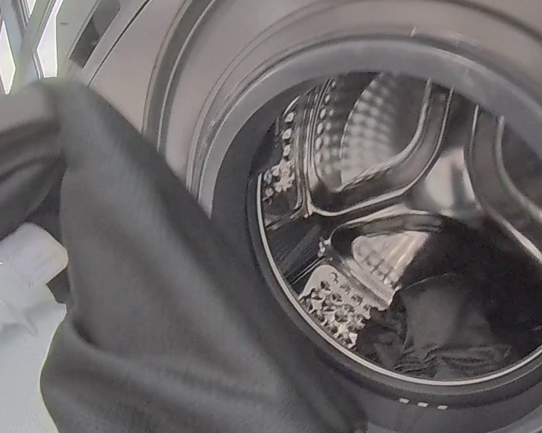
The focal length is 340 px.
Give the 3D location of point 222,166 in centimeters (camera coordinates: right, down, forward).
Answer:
(-3.7, -3.8, 25.9)

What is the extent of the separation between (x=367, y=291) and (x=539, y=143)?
18.65 inches

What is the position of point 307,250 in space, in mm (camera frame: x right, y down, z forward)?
(59, 56, 554)

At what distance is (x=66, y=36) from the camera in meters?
0.326

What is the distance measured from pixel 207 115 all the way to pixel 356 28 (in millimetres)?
130

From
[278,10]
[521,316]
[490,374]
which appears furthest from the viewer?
[521,316]

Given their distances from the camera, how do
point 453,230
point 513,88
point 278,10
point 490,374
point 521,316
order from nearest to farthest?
point 513,88
point 278,10
point 490,374
point 521,316
point 453,230

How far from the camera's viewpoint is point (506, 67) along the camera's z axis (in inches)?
4.75

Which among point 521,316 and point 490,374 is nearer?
point 490,374

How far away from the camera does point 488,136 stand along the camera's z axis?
1.191 feet

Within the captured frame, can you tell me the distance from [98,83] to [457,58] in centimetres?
32.8

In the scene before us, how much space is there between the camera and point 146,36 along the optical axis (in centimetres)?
25.1

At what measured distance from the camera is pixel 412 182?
1.448 ft

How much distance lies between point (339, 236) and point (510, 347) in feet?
1.127

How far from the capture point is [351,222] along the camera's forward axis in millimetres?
554

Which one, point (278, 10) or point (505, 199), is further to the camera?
point (505, 199)

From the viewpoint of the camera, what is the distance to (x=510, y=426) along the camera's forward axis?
6.48 inches

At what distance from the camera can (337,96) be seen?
514mm

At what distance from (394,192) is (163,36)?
1.188 feet

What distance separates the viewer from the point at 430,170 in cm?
41.8

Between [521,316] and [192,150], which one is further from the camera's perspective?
[521,316]

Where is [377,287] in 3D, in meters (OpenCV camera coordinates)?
(0.183, 0.120, 0.549)

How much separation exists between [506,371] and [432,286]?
0.559ft
